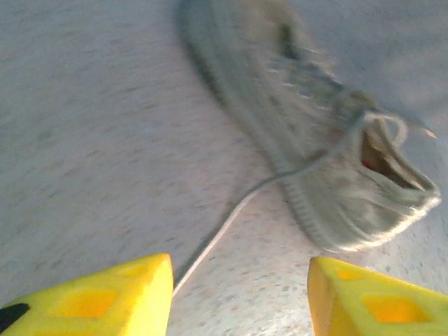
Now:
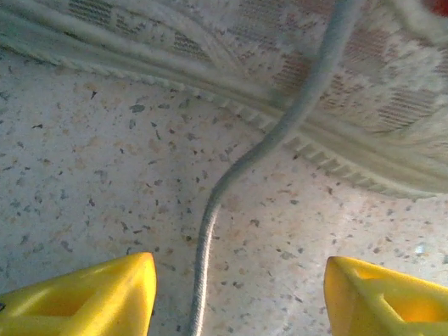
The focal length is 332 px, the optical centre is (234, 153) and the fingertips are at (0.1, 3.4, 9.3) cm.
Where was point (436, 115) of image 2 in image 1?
[351, 190]
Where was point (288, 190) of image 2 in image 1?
[273, 214]
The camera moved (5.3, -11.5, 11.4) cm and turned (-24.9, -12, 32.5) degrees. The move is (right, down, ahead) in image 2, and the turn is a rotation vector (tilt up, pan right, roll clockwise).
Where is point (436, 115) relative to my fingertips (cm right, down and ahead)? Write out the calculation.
Match in image 1: (351, 190)
Lens distortion: small
Without the rotation = (351, 190) rotated by (24.9, 12, -32.5) degrees = (407, -64)
Disparity in y = -64 − 115 = -179 px
Pixels from centre = -64 − 153 = -217 px
Depth = (focal length × move down − pixels from centre × move ahead) / disparity = (332 × (-11.5) − (-217) × 11.4) / (-179) = (-3818 − (-2473.8)) / (-179) = -1344.2 / (-179) = 7.5 cm
Right of the camera = (x − centre x) × depth / focal length = (436 − 234) × 7.5 / 332 = 4.6 cm
Down from the camera = (y − centre y) × depth / focal length = (115 − 153) × 7.5 / 332 = -0.9 cm
Offset = (right, down, depth) − fingertips = (4.6, -0.9, 7.5) − (0.1, 3.4, 9.3) = (4.5, -4.3, -1.8) cm
Between the fingers? no
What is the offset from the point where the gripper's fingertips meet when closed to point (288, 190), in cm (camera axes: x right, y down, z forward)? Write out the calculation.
Match in image 1: (273, 214)
Lens distortion: small
Without the rotation = (273, 214) rotated by (24.9, 12, -32.5) degrees = (333, 19)
Disparity in y = 19 − 190 = -171 px
Pixels from centre = 19 − 153 = -134 px
Depth = (focal length × move down − pixels from centre × move ahead) / disparity = (332 × (-11.5) − (-134) × 11.4) / (-171) = (-3818 − (-1527.6)) / (-171) = -2290.4 / (-171) = 13.4 cm
Right of the camera = (x − centre x) × depth / focal length = (288 − 234) × 13.4 / 332 = 2.2 cm
Down from the camera = (y − centre y) × depth / focal length = (190 − 153) × 13.4 / 332 = 1.5 cm
Offset = (right, down, depth) − fingertips = (2.2, 1.5, 13.4) − (0.1, 3.4, 9.3) = (2.1, -1.9, 4.1) cm
Between the fingers? no
